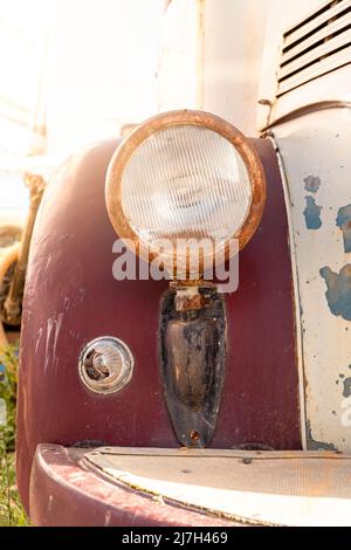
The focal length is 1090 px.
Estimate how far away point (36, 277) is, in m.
1.579
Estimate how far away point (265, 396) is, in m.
1.510
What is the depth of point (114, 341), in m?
1.524
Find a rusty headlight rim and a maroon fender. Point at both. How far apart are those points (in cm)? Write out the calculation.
Rusty headlight rim: at (179, 122), depth ≈ 142.3 cm
Maroon fender: at (133, 318), depth ≈ 153.4 cm
Offset in the image plane ≈ 26.9 cm
Depth offset = 153.4 - 142.3 = 11.1 cm
Distance = sqrt(offset in the image plane^2 + depth offset^2) = sqrt(26.9^2 + 11.1^2) = 29.1 cm
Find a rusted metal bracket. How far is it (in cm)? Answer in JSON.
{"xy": [193, 361], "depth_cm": 149.9}
